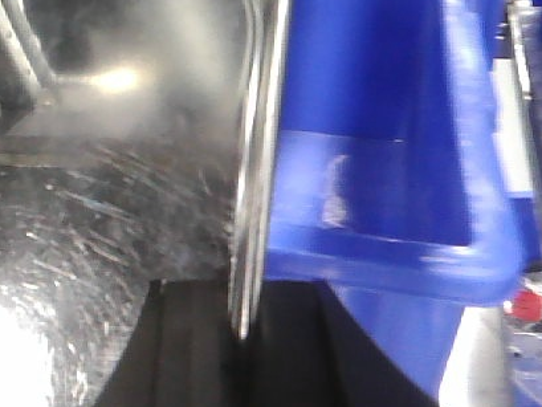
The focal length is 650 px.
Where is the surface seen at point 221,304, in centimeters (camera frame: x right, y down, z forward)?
(-0.8, 1.7, 11.0)

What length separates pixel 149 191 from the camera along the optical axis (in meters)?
0.18

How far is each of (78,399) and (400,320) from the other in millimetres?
142

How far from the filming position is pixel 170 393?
0.09 m

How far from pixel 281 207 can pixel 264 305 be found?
1.442 feet

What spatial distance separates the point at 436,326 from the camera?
0.924ft

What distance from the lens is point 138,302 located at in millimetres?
179

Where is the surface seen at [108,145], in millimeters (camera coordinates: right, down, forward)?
(-49, -17, 193)

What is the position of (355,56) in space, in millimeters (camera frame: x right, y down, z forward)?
(76, -131, 579)

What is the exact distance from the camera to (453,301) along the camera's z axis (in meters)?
0.24

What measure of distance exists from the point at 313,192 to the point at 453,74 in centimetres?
21.7

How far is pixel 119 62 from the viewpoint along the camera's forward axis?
0.18 meters

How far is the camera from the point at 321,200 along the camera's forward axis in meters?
0.56

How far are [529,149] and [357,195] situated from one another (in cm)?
17.3

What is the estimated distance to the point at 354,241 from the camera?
9.98 inches

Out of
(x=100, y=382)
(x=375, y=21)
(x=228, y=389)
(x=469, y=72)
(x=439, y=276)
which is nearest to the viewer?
(x=228, y=389)

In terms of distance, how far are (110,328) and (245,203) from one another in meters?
0.08

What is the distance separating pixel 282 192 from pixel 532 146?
0.762 ft

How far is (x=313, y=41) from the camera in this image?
1.911 ft

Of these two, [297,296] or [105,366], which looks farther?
[105,366]

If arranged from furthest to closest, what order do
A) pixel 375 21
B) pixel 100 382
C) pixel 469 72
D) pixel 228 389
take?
1. pixel 375 21
2. pixel 469 72
3. pixel 100 382
4. pixel 228 389

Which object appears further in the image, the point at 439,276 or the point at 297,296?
the point at 439,276

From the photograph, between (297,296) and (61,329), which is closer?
(297,296)
